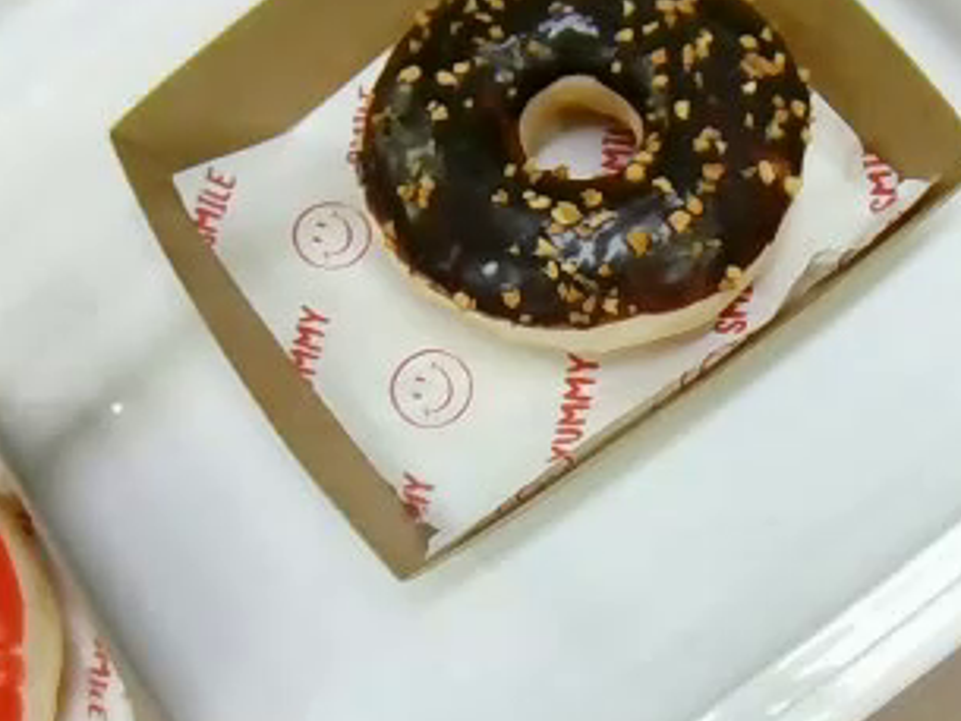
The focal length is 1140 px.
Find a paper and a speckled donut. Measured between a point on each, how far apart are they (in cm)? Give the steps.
Paper: at (461, 414), depth ≈ 25.1 cm
Speckled donut: at (609, 259), depth ≈ 21.4 cm
Gap in the image plane ≈ 3.9 cm
Depth gap = 25.1 - 21.4 = 3.7 cm
Total distance = sqrt(gap in the image plane^2 + depth gap^2) = sqrt(3.9^2 + 3.7^2) = 5.4 cm
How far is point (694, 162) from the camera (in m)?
0.214
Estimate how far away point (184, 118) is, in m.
0.249
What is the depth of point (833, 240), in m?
0.241
